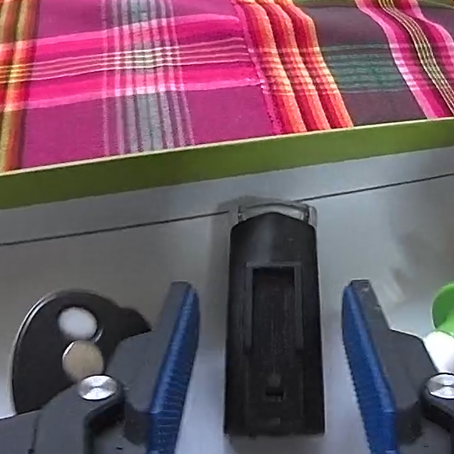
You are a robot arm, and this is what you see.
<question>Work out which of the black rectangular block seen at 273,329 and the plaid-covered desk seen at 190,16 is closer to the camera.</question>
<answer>the black rectangular block</answer>
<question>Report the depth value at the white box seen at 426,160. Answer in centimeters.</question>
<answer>16.6 cm</answer>
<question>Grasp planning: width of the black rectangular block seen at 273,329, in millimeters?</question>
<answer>24 mm</answer>
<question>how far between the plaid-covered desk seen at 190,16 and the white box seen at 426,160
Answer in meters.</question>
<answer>0.123 m</answer>
